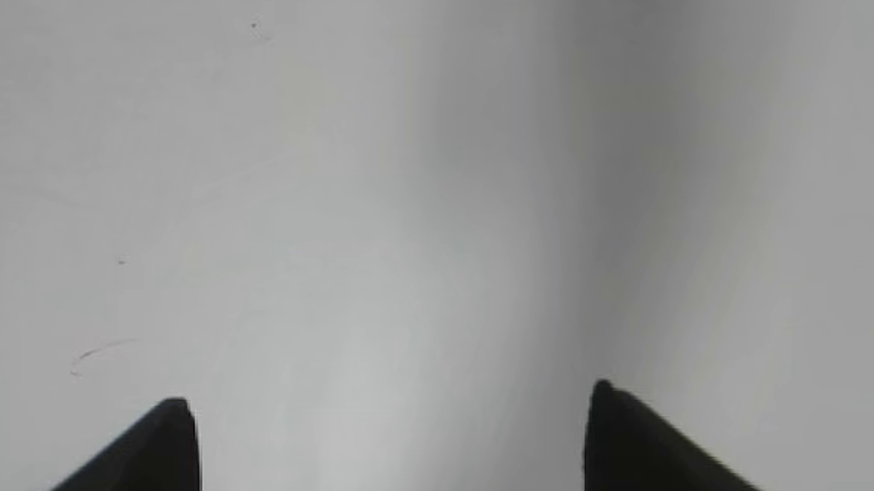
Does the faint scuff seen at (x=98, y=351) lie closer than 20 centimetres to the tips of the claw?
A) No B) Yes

A) No

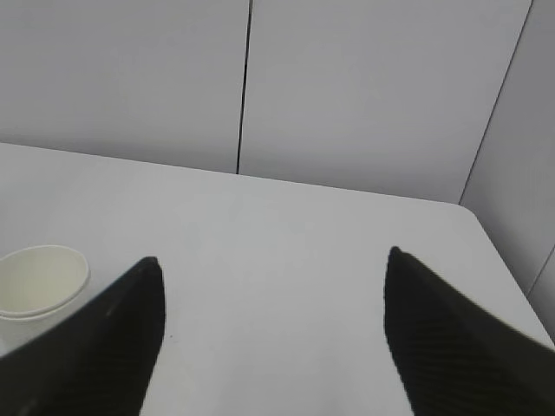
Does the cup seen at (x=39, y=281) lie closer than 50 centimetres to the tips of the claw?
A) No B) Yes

B) Yes

